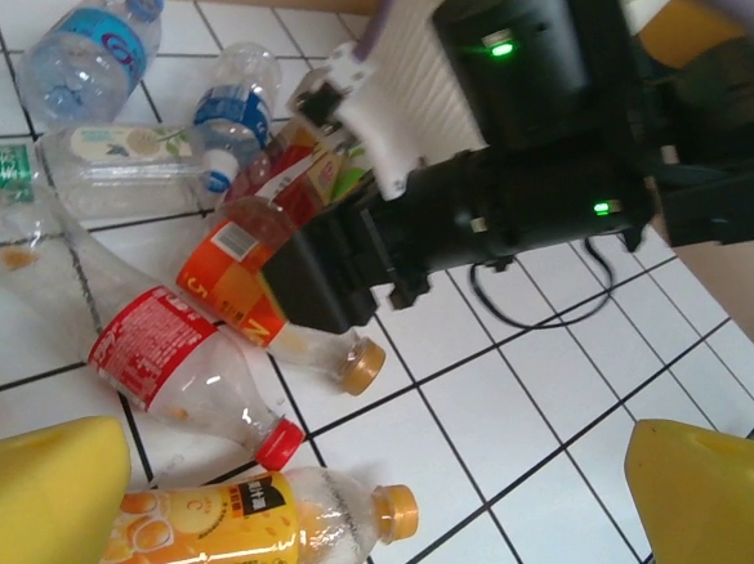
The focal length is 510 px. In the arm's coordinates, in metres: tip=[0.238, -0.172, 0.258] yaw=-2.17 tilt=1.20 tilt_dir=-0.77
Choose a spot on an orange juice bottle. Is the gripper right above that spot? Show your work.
Orange juice bottle: at (232, 527)
Going straight down, the gripper lands: below the image
Offset right in the image ≈ 0.009 m
Offset up in the image ≈ 0.023 m
Image right, in the arm's axes = (cos(yaw), sin(yaw)) = (cos(-2.17), sin(-2.17)) = (-0.564, -0.826)
Image up, in the arm's axes = (-sin(yaw), cos(yaw)) = (0.826, -0.564)
Move = offset right × image right + offset up × image up = 0.009 × (-0.564, -0.826) + 0.023 × (0.826, -0.564) = (0.014, -0.020) m
Goal = tip + move = (0.238, -0.172) + (0.014, -0.020) = (0.252, -0.192) m
Distance to move = √(0.014² + (-0.020)²) = 0.024 m
Lined up (within 0.02 m)? 0.024 ≥ 0.02, so no
